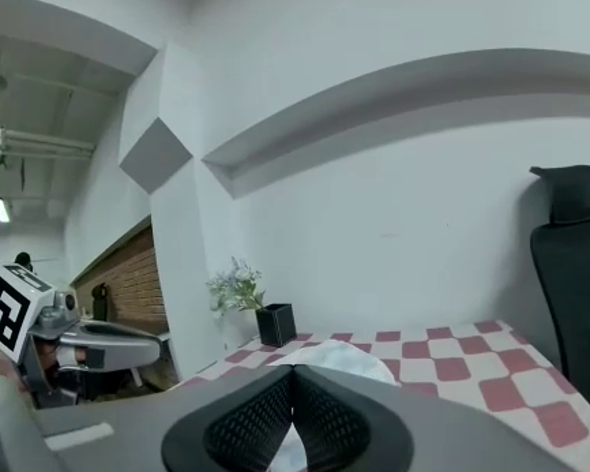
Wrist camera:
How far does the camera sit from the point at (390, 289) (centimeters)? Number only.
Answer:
59
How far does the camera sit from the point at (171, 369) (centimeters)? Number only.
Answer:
122
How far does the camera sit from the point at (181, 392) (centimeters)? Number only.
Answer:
6
